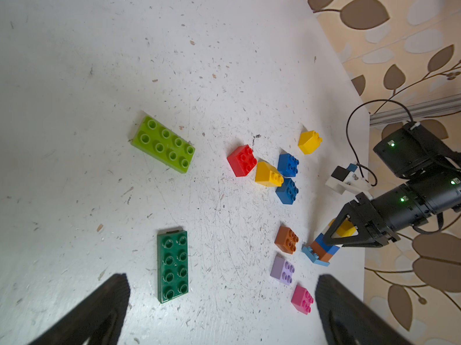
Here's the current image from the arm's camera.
Prompt: I need to line up with the lime brick at [156, 141]. How far sideways?
Response: 68 millimeters left or so.

Prompt: Tell me how far the end effector's fingertips are from the small red lego brick at [242, 160].
Response: Around 184 millimeters to the small red lego brick at [242, 160].

Prompt: Depth to the lime brick at [156, 141], please.
Response: 201 millimeters from the camera.

